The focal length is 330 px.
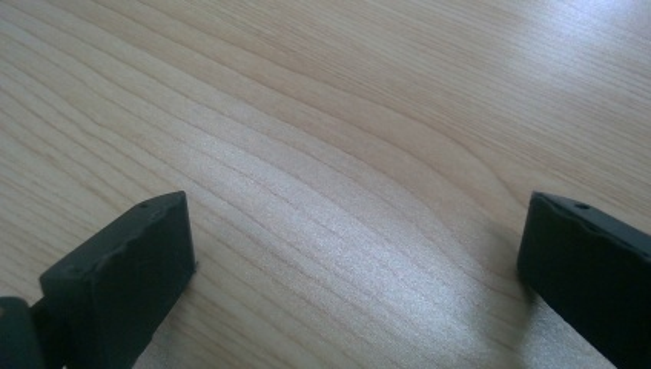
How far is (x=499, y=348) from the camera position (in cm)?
8.8

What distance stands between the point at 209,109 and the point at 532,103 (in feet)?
0.389

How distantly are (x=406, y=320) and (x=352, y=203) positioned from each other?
1.45 inches

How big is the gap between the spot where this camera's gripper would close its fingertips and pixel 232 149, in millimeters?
44

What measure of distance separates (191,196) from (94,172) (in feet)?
0.115

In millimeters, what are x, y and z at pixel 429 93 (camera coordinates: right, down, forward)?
(39, -34, 125)

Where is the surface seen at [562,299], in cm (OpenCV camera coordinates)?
(5.2, 2.5, 7.2)

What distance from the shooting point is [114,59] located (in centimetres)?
13.3

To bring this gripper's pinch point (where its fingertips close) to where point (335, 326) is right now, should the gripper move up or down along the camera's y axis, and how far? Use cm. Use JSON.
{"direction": "down", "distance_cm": 3.2}

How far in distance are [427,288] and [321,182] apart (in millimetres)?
45

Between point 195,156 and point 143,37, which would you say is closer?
point 195,156

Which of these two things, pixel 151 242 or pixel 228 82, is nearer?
pixel 151 242

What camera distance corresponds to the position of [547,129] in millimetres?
117

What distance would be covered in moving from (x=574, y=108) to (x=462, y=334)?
93 millimetres

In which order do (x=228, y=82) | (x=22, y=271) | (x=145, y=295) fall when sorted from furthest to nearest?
(x=228, y=82) → (x=22, y=271) → (x=145, y=295)

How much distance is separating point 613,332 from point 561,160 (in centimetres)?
6.6

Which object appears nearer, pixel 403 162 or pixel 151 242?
pixel 151 242

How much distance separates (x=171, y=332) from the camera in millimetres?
89

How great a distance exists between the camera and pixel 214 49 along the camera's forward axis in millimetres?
135

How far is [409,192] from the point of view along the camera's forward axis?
10.7cm

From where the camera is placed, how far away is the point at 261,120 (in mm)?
119

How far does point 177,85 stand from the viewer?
0.127 meters

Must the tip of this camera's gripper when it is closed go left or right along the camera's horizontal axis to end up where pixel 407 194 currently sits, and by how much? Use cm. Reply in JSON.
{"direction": "right", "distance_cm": 1.8}

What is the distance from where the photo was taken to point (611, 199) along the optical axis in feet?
0.348

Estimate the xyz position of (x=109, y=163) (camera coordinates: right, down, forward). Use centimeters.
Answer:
(-7.3, -0.7, 11.2)

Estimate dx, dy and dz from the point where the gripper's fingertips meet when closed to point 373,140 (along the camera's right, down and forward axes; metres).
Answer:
(0.008, -0.022, 0.003)

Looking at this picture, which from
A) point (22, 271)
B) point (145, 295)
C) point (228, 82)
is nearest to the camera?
point (145, 295)
